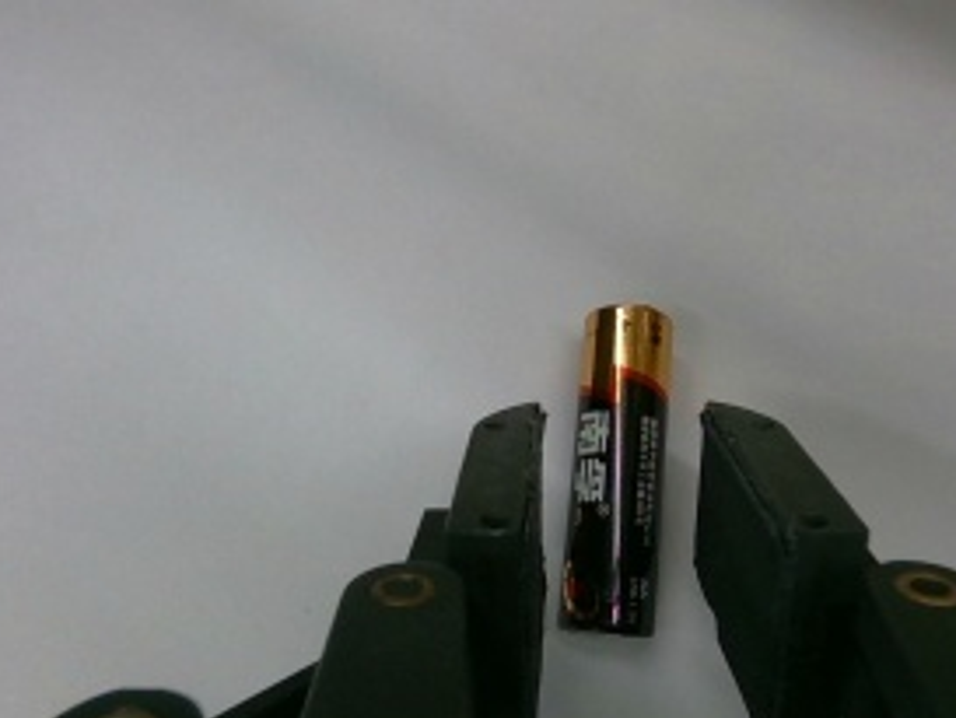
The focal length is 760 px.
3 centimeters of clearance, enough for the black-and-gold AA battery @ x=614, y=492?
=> yes
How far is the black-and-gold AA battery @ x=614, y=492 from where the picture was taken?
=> around 11.0 centimeters
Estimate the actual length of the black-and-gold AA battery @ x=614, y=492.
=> around 4.8 centimeters
